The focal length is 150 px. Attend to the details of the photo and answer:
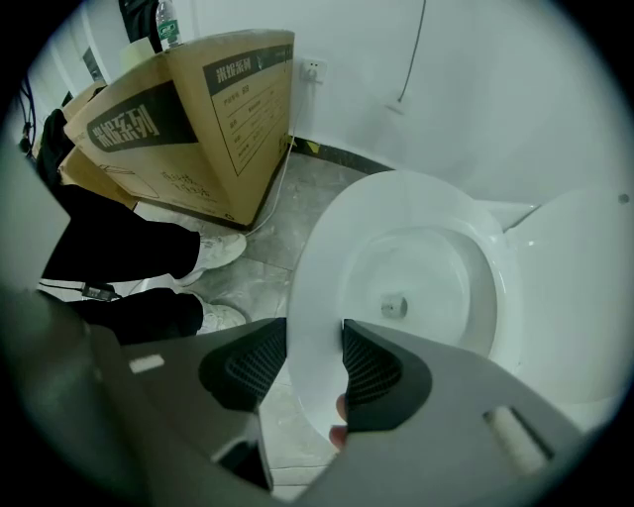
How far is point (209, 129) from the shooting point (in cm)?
17.8

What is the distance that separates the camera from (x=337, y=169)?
711mm

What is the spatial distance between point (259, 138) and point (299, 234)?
36.2 centimetres

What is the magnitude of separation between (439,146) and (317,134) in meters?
0.559

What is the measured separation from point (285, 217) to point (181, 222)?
1.525 feet

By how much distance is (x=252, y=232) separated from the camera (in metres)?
0.561

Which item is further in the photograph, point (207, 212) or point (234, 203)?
point (207, 212)

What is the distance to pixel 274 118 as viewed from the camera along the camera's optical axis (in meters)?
0.378

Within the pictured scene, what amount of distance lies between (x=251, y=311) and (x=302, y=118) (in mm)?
821

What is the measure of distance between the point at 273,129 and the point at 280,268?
19.48 inches

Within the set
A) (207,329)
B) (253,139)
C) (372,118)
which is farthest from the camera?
(372,118)

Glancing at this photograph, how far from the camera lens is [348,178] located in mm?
706

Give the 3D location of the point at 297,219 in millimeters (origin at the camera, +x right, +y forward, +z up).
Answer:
(-84, 606, 130)

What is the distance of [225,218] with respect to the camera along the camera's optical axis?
1.600ft

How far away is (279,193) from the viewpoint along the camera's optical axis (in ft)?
2.046

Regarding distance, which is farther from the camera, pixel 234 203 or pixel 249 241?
pixel 249 241

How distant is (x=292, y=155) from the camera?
27.19 inches

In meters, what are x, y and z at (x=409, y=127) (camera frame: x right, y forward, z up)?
(0.379, 0.456, 0.512)

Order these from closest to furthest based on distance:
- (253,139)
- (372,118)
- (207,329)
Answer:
(253,139)
(207,329)
(372,118)

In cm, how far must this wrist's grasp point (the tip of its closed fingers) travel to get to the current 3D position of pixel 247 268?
48.8

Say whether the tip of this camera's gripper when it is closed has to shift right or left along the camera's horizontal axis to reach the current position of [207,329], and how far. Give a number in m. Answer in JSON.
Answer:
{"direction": "left", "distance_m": 0.327}

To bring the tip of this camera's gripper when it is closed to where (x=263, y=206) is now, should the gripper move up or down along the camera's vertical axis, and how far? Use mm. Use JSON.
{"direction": "up", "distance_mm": 240}

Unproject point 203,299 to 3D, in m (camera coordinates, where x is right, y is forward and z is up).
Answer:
(-0.425, 0.462, -0.181)

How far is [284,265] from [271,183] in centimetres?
37.9

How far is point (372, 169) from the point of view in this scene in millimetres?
696

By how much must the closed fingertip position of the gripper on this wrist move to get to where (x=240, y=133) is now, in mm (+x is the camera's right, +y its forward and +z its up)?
(-165, 152, 314)

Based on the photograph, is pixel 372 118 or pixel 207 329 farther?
pixel 372 118
